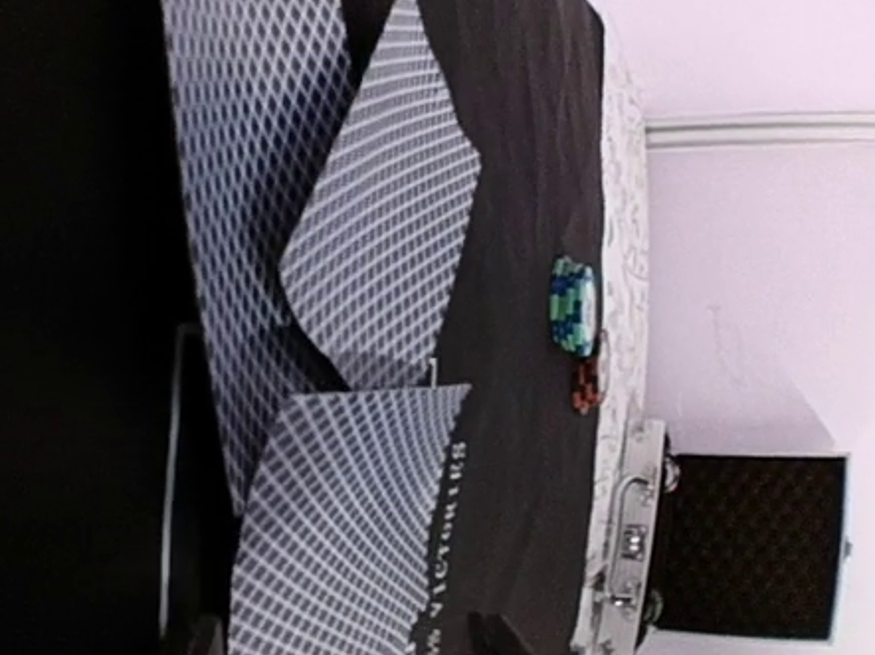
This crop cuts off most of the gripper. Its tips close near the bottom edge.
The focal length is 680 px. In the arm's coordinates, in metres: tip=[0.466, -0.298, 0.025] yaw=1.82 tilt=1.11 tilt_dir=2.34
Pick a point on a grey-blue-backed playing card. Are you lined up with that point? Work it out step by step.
Grey-blue-backed playing card: pixel (371, 260)
Going straight down, the gripper lands at: (256, 619)
Error right in the picture: about 0.033 m
Error up in the picture: about 0.061 m
Picture right, in the arm's axes = (cos(yaw), sin(yaw)) = (cos(1.82), sin(1.82)) = (-0.247, 0.969)
Picture up, in the arm's axes = (-sin(yaw), cos(yaw)) = (-0.969, -0.247)
Move = error right * picture right + error up * picture up = 0.033 * (-0.247, 0.969) + 0.061 * (-0.969, -0.247) = (-0.067, 0.017) m
Target = tip + move = (0.466, -0.298) + (-0.067, 0.017) = (0.399, -0.281) m
Length of the move = sqrt((-0.067)^2 + 0.017^2) = 0.069 m
Lined up (within 0.02 m)? 0.069 >= 0.02, so no
